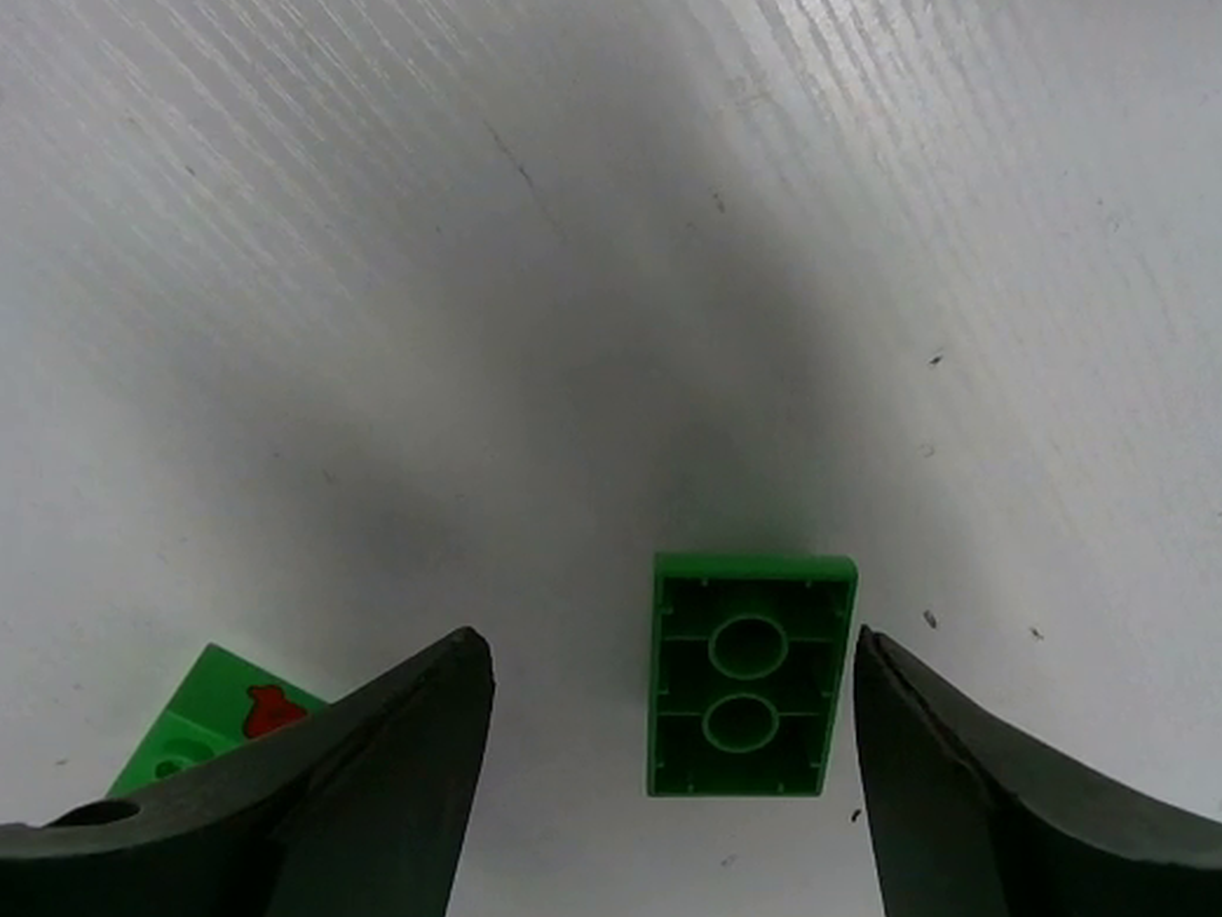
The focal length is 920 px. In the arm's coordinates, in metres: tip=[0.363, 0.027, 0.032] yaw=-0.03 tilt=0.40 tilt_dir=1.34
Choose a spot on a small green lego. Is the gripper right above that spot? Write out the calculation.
Small green lego: at (747, 627)
Going straight down, the gripper lands at: (670, 650)
Gap right in the picture ~ 0.012 m
Gap up in the picture ~ 0.003 m
Picture right, in the arm's axes = (cos(yaw), sin(yaw)) = (cos(-0.03), sin(-0.03)) = (1.000, -0.030)
Picture up, in the arm's axes = (-sin(yaw), cos(yaw)) = (0.030, 1.000)
Move = gap right * picture right + gap up * picture up = 0.012 * (1.000, -0.030) + 0.003 * (0.030, 1.000) = (0.012, 0.003) m
New position = tip + move = (0.363, 0.027) + (0.012, 0.003) = (0.375, 0.030) m
Length of the move = sqrt(0.012**2 + 0.003**2) = 0.012 m
Lined up (within 0.02 m)? 0.012 < 0.02, so yes
